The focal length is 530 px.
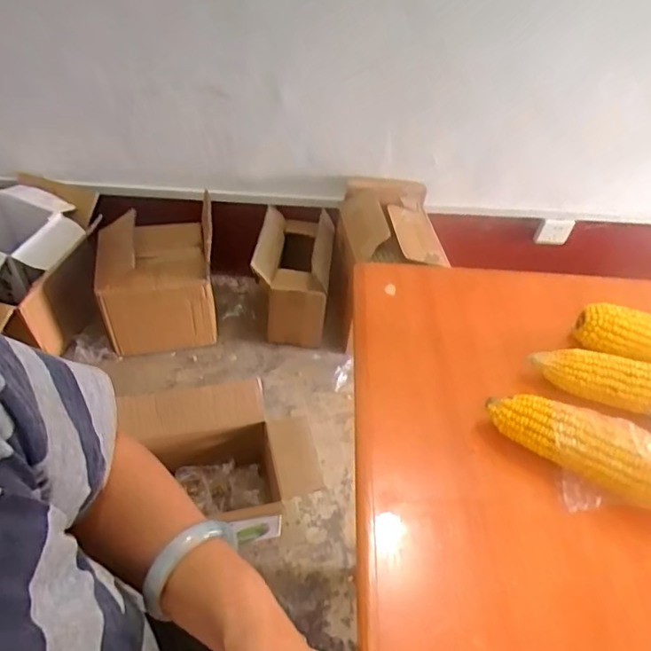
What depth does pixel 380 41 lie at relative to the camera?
3.065 feet

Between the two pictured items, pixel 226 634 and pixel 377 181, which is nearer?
pixel 226 634

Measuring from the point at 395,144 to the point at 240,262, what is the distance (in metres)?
0.556

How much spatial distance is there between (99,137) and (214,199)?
304 millimetres

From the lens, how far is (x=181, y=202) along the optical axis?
1.402 meters

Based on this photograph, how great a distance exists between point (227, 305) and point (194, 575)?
4.062 feet

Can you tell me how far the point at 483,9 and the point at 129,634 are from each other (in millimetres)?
1054

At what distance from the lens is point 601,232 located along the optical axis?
1.525 metres

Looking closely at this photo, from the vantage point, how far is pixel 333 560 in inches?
43.14

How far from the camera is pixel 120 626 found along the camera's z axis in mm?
285

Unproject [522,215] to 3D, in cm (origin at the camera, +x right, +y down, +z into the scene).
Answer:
(54.2, -30.1, 145.0)

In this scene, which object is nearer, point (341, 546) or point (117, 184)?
point (341, 546)

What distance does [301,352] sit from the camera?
4.698 feet

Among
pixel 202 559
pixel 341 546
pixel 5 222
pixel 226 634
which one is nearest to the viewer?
pixel 226 634

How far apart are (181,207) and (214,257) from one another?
0.623 feet

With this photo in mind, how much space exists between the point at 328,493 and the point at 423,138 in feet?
2.811

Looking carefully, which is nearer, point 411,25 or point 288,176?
point 411,25

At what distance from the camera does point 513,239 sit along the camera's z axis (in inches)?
59.82

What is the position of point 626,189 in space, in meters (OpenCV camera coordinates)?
(0.789, -0.357, 1.384)

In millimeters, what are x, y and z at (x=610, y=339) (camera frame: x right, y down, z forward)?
(299, 14, 553)

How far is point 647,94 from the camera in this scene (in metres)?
1.222

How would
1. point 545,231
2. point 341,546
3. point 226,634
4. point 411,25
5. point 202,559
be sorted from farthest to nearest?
1. point 545,231
2. point 341,546
3. point 411,25
4. point 202,559
5. point 226,634

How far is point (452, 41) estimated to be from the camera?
101.2 centimetres
